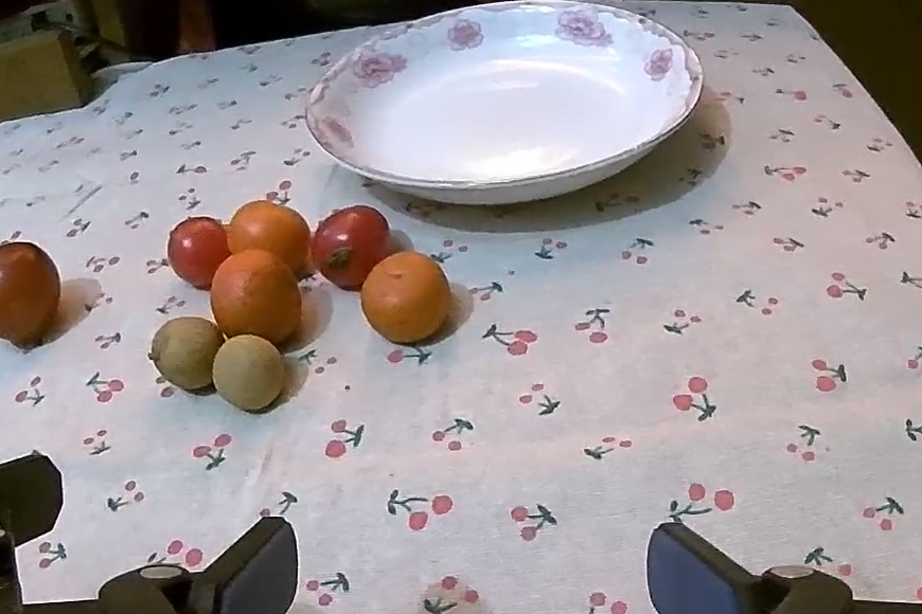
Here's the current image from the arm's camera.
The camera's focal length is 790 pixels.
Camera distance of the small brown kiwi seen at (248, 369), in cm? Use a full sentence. Relative to the camera, the small brown kiwi seen at (248, 369) sits at a depth of 25.8cm.
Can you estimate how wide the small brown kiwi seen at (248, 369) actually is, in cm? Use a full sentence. The estimated width of the small brown kiwi seen at (248, 369) is 2.6cm.
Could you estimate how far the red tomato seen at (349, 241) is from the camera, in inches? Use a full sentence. The camera sees the red tomato seen at (349, 241) at a depth of 11.6in.
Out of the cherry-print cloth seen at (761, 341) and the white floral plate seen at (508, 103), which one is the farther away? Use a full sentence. Of the cherry-print cloth seen at (761, 341) and the white floral plate seen at (508, 103), the more distant from the viewpoint is the white floral plate.
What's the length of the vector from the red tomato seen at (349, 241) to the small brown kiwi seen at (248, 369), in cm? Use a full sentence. distance from the red tomato seen at (349, 241) to the small brown kiwi seen at (248, 369) is roughly 6.7cm
